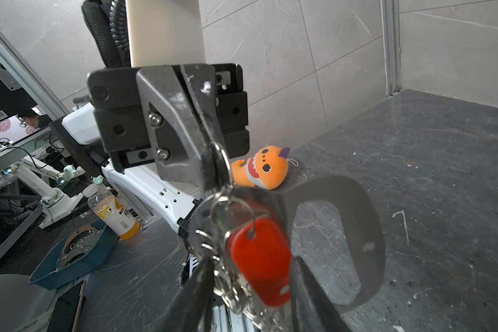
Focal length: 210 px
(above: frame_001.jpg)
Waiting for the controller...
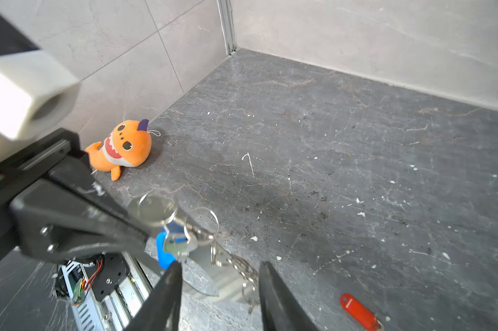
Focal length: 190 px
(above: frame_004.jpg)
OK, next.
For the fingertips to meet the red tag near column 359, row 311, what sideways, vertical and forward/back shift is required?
Right: 20 cm / down: 22 cm / forward: 9 cm.
